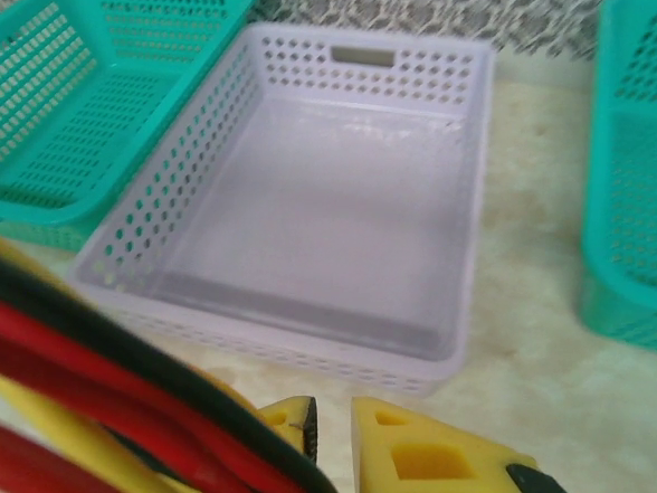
Euclidean the surface at [646, 319]–the surface at [513, 202]: 16.7 centimeters
spatial distance the surface at [74, 361] to the surface at [578, 160]: 47.6 centimeters
Distance (the surface at [561, 255], the surface at [345, 91]): 27.8 centimeters
